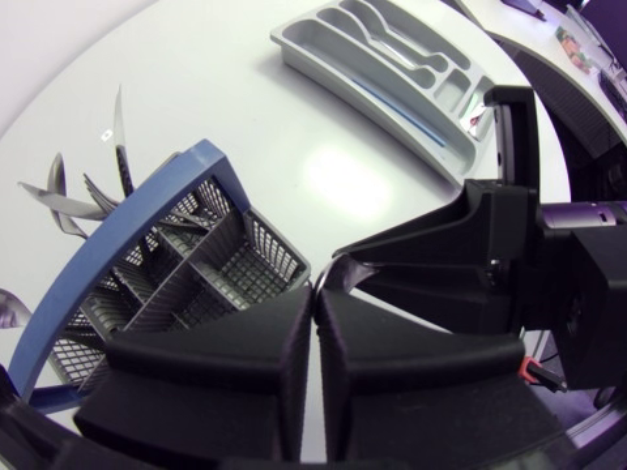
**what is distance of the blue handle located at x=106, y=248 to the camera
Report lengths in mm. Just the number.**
103

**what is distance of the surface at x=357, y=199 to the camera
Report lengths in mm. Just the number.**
366

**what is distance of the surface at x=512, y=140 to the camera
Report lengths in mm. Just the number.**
104

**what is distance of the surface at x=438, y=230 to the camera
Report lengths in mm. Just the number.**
114

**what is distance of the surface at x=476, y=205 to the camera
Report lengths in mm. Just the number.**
107

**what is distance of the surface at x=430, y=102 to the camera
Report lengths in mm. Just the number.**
378

